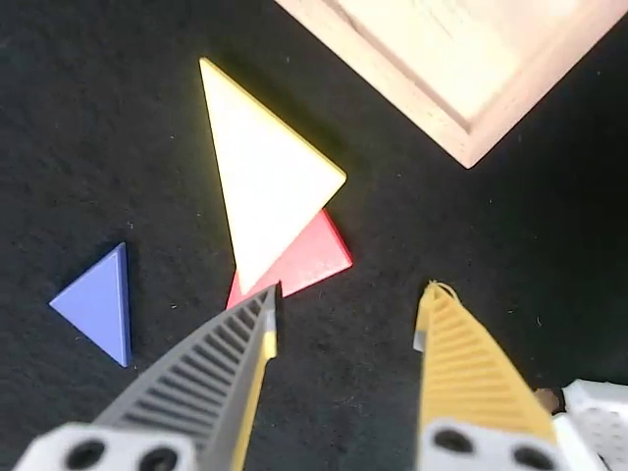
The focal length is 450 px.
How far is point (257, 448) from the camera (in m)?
0.251
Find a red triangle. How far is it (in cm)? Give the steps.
Position in the image: (317, 254)
Edges: (228, 299), (338, 236)
Span in the image = sqrt((338 - 228)^2 + (299 - 236)^2) = 127 px
Actual span ≈ 5.9 cm
Depth = focal length * actual span / span in the image = 450 * 5.9 / 127 = 20.9 cm
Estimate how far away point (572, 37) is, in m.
0.160
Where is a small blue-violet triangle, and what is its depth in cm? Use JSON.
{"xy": [94, 303], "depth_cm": 20.4}
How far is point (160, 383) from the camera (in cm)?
8.8
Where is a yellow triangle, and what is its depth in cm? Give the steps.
Position in the image: (278, 181)
Edges: (220, 176), (325, 157)
Span in the image = sqrt((325 - 220)^2 + (176 - 157)^2) = 107 px
Actual span ≈ 4.1 cm
Depth = focal length * actual span / span in the image = 450 * 4.1 / 107 = 17.2 cm
